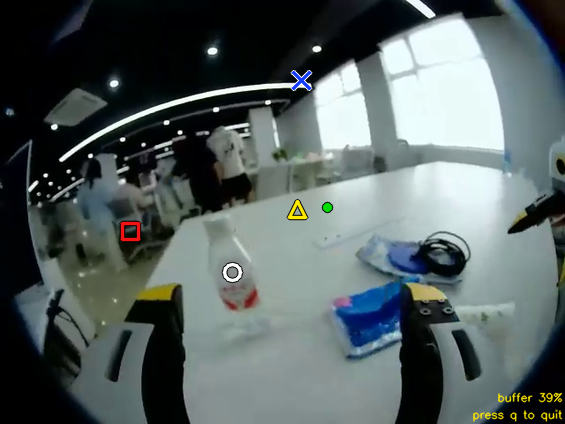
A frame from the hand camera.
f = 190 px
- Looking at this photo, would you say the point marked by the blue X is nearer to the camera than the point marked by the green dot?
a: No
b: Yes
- a
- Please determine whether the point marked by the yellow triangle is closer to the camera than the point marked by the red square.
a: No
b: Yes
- b
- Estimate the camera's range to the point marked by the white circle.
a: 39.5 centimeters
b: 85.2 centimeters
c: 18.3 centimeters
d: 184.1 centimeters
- c
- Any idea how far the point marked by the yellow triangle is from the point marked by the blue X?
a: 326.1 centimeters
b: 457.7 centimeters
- b
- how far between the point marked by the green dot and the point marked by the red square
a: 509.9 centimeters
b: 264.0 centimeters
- b
